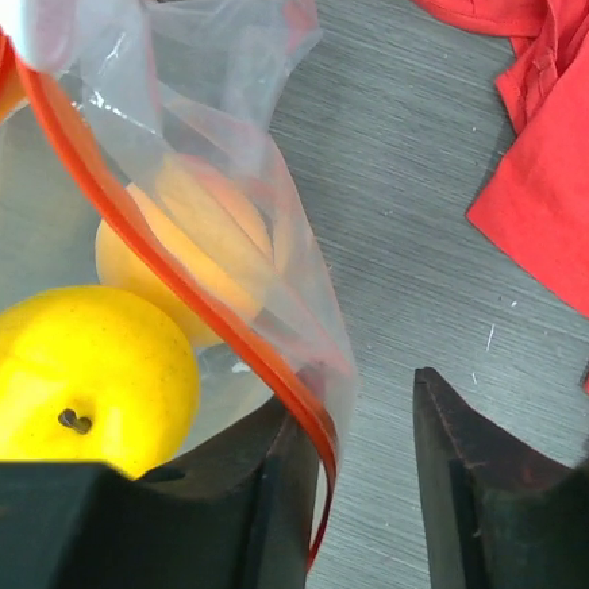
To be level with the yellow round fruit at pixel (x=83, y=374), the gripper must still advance 0.011 meters.
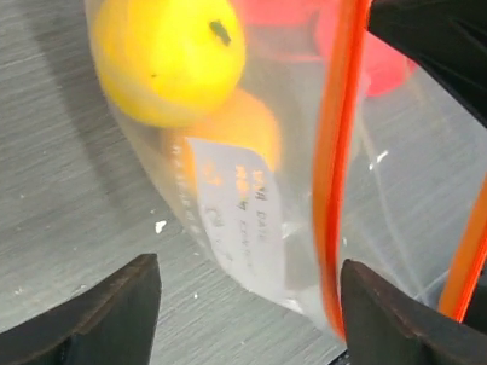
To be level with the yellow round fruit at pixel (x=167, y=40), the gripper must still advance 0.131 meters.
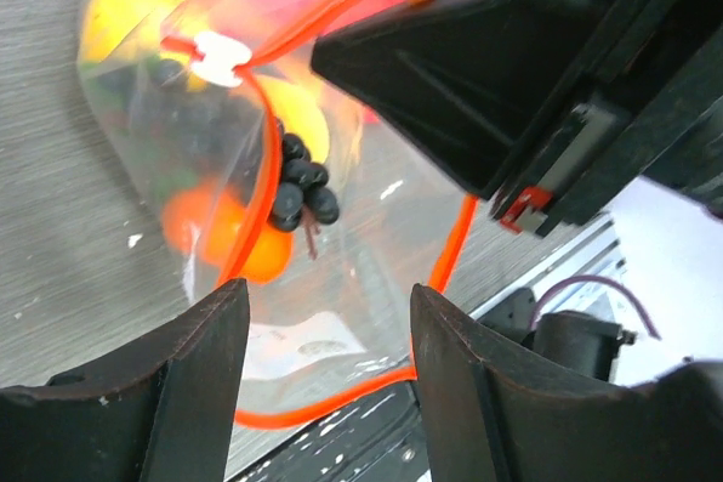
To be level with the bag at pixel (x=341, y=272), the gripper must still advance 0.158 meters.
